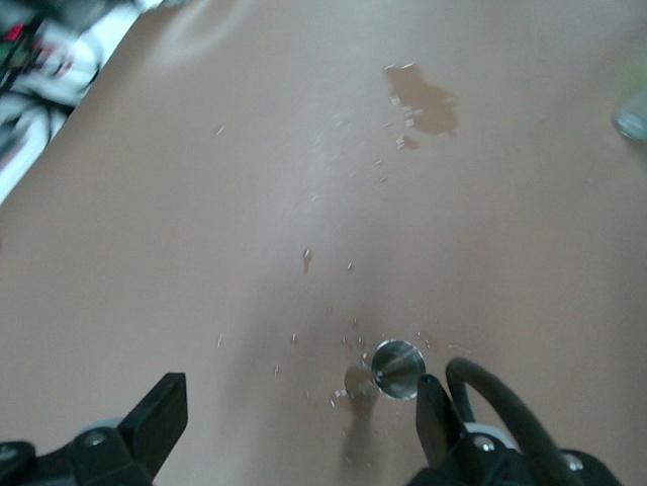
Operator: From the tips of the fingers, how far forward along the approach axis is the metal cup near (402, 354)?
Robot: The approach-axis offset between the TCP and the metal cup near (402, 354) is 0.160 meters.
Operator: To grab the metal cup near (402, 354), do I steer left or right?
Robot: With the gripper as reference, the metal cup near (402, 354) sits to the right.
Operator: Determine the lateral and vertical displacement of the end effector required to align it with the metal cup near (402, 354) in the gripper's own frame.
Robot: To center the metal cup near (402, 354) on the tool axis, the gripper moves 0.074 meters right and 0.042 meters down.
